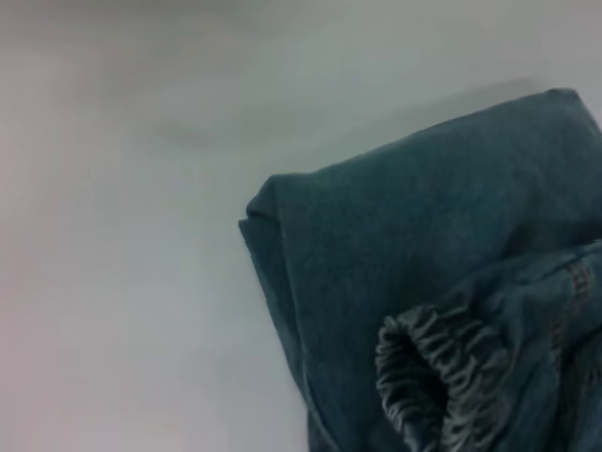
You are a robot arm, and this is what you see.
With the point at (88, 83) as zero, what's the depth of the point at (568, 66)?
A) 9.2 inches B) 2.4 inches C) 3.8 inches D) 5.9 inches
B
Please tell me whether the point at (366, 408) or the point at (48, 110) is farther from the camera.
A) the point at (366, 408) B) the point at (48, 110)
B
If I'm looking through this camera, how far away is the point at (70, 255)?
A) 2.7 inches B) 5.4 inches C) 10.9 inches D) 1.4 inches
C
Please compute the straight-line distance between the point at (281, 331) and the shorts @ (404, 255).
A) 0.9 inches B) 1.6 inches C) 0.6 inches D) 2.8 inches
D
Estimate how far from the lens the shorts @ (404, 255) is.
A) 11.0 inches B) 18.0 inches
A
